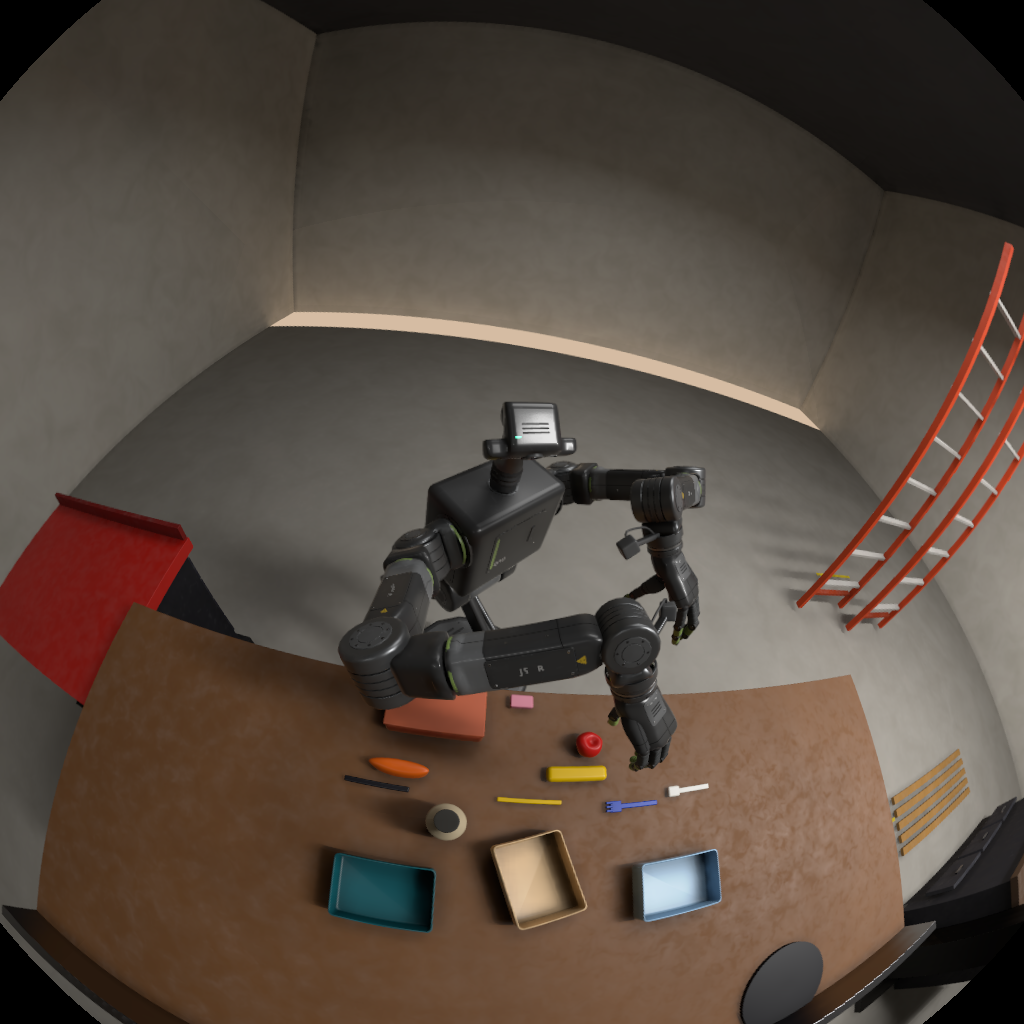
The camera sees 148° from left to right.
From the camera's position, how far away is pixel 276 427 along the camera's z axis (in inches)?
114.94

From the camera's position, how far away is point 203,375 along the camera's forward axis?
348.8cm

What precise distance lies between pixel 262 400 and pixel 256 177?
3411 millimetres

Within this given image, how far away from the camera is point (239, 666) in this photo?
0.709 m

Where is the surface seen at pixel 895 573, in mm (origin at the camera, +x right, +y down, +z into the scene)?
(4348, 697, 2944)

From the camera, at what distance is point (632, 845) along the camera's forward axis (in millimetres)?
574

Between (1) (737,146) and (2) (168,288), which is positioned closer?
(2) (168,288)

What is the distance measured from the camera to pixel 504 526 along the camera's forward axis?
0.810 m

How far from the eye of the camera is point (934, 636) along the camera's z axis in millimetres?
2298

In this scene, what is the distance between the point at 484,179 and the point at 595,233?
70.13 inches

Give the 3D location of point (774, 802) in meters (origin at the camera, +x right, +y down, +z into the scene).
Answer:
(0.644, 0.713, 0.632)

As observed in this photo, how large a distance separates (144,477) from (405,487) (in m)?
2.273

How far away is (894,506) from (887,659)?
3.461 meters

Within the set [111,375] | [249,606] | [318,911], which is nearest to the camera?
[318,911]

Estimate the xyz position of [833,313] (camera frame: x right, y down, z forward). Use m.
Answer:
(5.864, -3.620, 4.878)

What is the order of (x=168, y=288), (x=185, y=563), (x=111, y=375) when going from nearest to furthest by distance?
(x=185, y=563)
(x=111, y=375)
(x=168, y=288)

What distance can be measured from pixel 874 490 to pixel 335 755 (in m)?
7.176

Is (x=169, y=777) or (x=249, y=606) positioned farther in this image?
(x=249, y=606)

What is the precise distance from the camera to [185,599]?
105.2 cm

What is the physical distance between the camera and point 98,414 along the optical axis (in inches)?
81.94

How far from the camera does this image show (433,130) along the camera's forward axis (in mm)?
3591

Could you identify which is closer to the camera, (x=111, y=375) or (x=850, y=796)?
(x=850, y=796)

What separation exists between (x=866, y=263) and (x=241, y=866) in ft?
30.346
